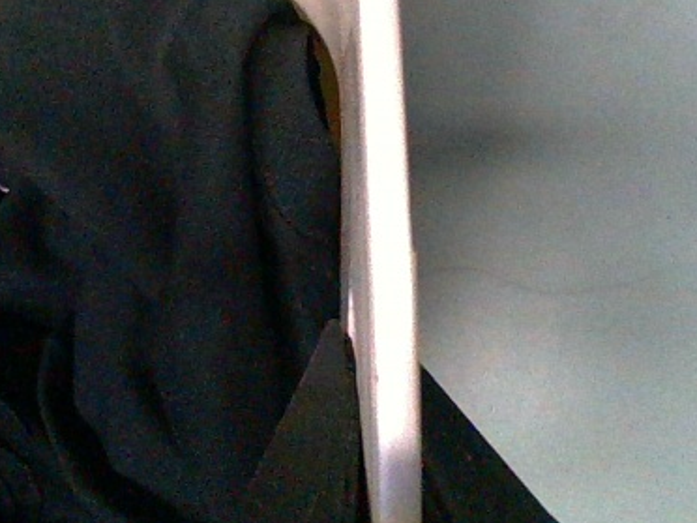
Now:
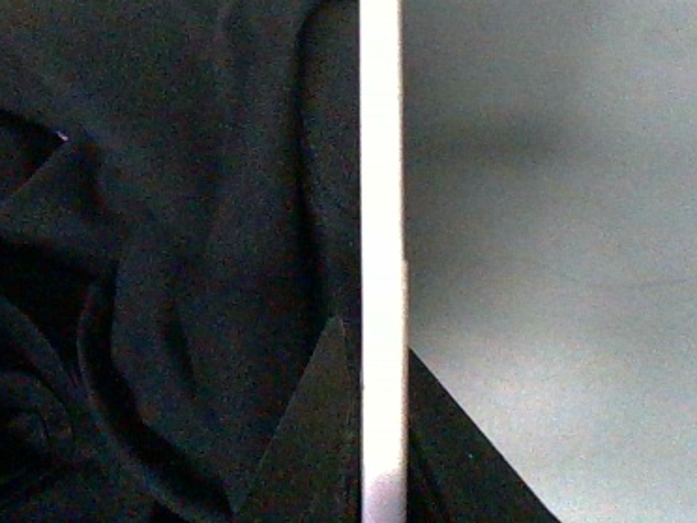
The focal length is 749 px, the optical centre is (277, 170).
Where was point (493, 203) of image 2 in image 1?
[439, 211]
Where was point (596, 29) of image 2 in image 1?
[534, 16]
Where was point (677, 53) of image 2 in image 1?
[621, 36]
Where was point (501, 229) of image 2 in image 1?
[449, 239]
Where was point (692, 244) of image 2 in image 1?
[652, 239]
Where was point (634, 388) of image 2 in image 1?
[602, 398]
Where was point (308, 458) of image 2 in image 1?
on the gripper
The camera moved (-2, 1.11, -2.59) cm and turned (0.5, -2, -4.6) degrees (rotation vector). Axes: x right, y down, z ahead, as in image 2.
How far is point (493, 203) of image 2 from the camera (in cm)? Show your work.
Match in image 1: (439, 211)
Lens distortion: small
Corrected for the turn = (439, 211) rotated by (-0.5, 2, 4.6) degrees = (463, 232)
Shift in x = 463 - 493 = -30 px
Pixels from centre = 463 - 277 = 186 px
Depth = (focal length * move right - pixels from centre * move ahead) / shift = (749 * (-2) - 186 * (-2.59)) / (-30) = (-1498 - (-481.74)) / (-30) = -1016.26 / (-30) = 33.9 cm
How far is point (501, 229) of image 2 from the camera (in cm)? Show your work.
Match in image 1: (449, 239)
Lens distortion: small
Corrected for the turn = (449, 239) rotated by (-0.5, 2, 4.6) degrees = (470, 261)
Shift in y = 261 - 229 = 32 px
Pixels from centre = 261 - 170 = 91 px
Depth = (focal length * move down - pixels from centre * move ahead) / shift = (749 * 1.11 - 91 * (-2.59)) / 32 = (831.39 - (-235.69)) / 32 = 1067.08 / 32 = 33.3 cm
